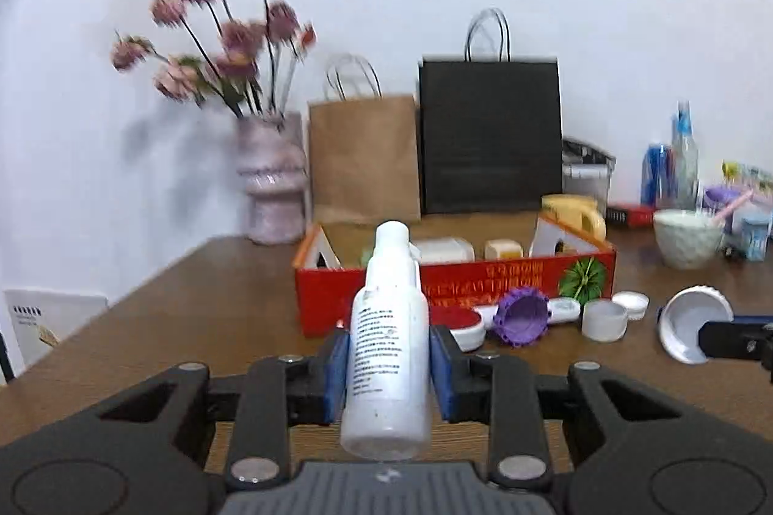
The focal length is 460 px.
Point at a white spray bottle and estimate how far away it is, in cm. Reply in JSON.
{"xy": [387, 386], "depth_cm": 12.4}
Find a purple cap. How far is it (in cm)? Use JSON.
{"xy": [519, 323], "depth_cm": 39.8}
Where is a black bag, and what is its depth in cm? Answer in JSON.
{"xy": [489, 116], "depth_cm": 78.5}
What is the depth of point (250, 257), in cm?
74.1
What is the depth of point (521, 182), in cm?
80.0
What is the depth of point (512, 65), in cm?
76.9
